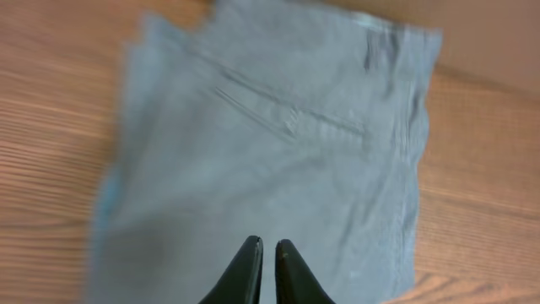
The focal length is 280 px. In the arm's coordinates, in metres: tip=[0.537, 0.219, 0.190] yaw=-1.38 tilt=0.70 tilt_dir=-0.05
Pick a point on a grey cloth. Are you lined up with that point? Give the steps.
Grey cloth: at (272, 143)
Going straight down, the gripper lands at: (238, 229)
Error right in the image ≈ 0.024 m
Error up in the image ≈ 0.067 m
Image right, in the arm's axes = (cos(yaw), sin(yaw)) = (cos(-1.38), sin(-1.38)) = (0.190, -0.982)
Image up, in the arm's axes = (-sin(yaw), cos(yaw)) = (0.982, 0.190)
Move = error right × image right + error up × image up = 0.024 × (0.190, -0.982) + 0.067 × (0.982, 0.190) = (0.070, -0.011) m
Target = tip + move = (0.537, 0.219) + (0.070, -0.011) = (0.607, 0.208) m
Length of the move = √(0.070² + (-0.011)²) = 0.071 m
Lined up (within 0.02 m)? 0.071 ≥ 0.02, so no
